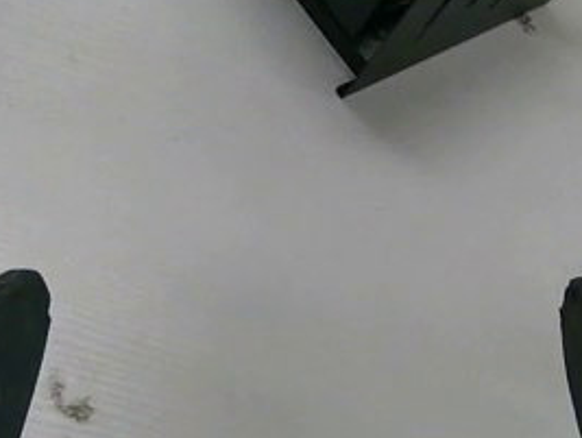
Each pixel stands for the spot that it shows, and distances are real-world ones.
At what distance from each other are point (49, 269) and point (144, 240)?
4.1 centimetres

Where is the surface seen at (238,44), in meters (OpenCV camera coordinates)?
(-0.026, -0.088, 0.428)

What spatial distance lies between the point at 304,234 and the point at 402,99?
4.21 inches

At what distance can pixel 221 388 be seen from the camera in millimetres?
345

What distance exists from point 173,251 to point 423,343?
0.121 metres

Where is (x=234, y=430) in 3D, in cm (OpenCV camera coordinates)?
(-2.2, 8.3, 33.9)

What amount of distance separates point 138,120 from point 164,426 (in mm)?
137

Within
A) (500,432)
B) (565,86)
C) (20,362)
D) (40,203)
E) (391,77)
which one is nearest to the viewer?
(20,362)

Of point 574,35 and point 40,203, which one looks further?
point 574,35

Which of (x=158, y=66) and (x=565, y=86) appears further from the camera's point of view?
(x=565, y=86)

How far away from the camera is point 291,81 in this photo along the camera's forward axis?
43.0 centimetres

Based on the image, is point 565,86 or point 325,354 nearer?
point 325,354

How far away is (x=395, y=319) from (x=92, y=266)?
136mm

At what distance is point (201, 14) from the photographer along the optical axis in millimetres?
429

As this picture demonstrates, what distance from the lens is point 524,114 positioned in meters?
0.481

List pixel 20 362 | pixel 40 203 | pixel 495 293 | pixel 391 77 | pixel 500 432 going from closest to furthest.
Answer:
pixel 20 362
pixel 40 203
pixel 500 432
pixel 495 293
pixel 391 77

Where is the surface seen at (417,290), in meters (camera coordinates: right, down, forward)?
(0.060, 0.034, 0.400)

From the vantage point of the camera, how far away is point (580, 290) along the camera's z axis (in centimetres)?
13.9

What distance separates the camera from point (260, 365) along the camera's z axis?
0.355 m

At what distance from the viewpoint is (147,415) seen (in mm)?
330

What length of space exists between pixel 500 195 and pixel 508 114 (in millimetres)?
57

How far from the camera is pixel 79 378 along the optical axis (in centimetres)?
32.7

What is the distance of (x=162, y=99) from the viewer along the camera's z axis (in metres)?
0.398
